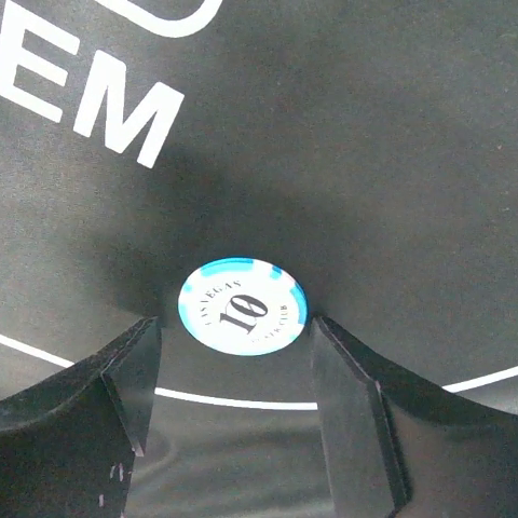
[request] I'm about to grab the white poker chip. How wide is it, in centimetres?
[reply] Roughly 4.0 cm.
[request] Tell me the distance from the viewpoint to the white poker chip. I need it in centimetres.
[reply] Roughly 14.3 cm.
